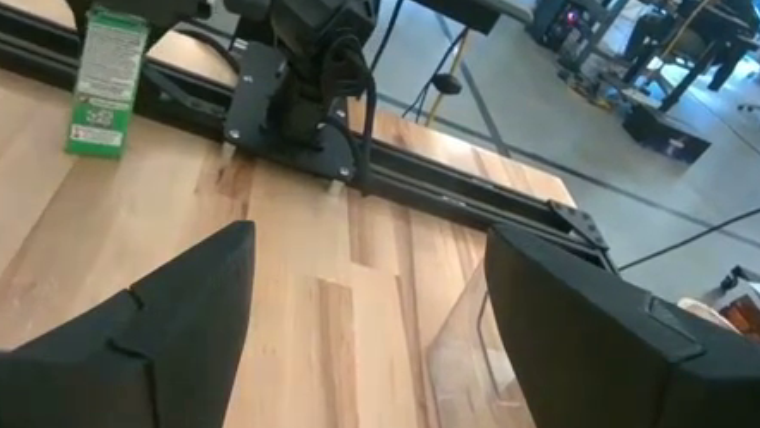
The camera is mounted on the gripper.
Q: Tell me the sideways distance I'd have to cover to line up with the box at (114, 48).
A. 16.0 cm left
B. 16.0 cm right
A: A. 16.0 cm left
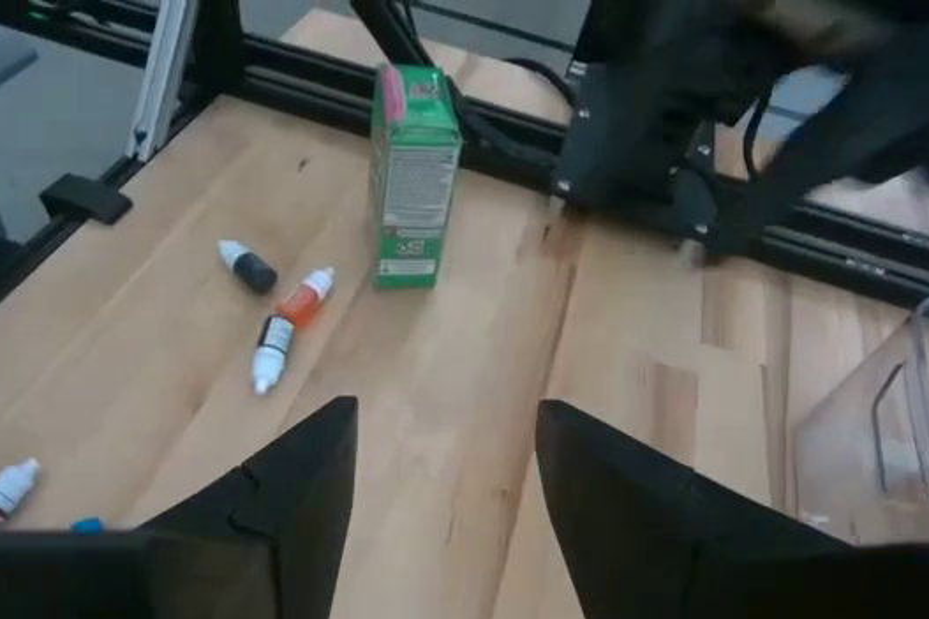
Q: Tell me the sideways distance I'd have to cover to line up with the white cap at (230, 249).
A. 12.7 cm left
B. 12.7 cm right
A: A. 12.7 cm left
